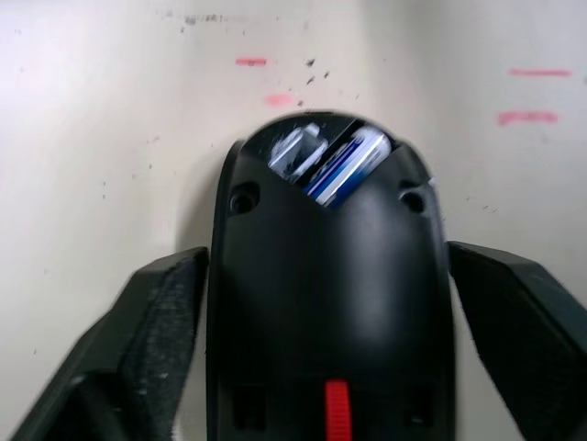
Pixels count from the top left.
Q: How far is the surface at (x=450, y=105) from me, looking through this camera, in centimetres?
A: 12.4 centimetres
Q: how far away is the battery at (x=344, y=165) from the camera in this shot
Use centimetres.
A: 9.7 centimetres
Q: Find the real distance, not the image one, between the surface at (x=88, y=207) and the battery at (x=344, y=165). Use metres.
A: 0.078 metres
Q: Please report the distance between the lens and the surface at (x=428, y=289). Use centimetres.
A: 8.4 centimetres
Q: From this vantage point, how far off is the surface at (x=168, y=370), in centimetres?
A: 7.3 centimetres
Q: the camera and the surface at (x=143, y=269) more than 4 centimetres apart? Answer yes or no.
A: yes
